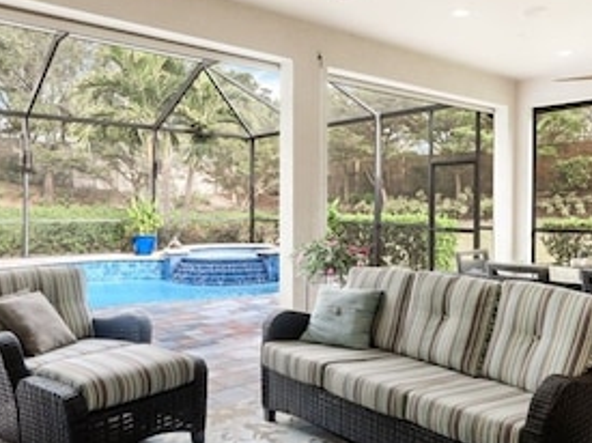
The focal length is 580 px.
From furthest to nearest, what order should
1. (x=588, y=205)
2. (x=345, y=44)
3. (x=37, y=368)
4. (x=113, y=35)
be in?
(x=588, y=205)
(x=345, y=44)
(x=113, y=35)
(x=37, y=368)

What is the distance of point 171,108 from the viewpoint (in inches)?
343

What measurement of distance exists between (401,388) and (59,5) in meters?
3.59

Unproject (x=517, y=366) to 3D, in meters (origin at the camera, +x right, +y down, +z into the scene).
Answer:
(1.06, 0.69, 2.64)

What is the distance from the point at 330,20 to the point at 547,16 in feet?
6.74

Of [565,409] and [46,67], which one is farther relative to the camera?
[46,67]

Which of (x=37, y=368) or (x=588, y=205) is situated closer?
(x=37, y=368)

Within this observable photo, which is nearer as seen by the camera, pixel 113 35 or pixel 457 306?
pixel 457 306

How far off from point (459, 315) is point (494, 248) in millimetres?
5337

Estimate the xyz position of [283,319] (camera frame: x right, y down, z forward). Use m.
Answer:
(-0.05, 0.60, 3.60)

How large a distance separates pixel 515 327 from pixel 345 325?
1.03 metres

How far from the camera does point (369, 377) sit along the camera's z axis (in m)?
2.84

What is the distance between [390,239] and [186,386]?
5.74 metres

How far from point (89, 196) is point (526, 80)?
265 inches

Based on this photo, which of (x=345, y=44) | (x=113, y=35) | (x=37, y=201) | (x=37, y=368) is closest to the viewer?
(x=37, y=368)

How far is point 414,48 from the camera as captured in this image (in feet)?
21.4

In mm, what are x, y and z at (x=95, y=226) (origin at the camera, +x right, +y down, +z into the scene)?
(-2969, 84, 9489)

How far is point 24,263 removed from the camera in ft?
25.5

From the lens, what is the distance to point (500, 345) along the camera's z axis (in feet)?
9.11

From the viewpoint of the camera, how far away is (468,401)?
2447 mm

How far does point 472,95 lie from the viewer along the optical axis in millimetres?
7286

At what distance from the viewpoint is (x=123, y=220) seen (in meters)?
9.68

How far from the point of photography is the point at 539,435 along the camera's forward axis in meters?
2.07
